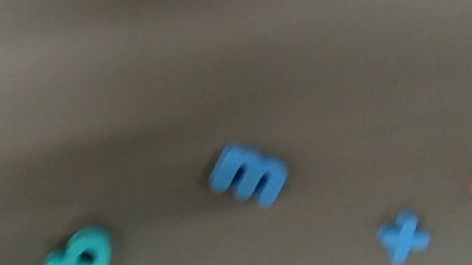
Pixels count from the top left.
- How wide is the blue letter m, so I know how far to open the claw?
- 1.1 inches
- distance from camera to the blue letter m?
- 11.5 inches
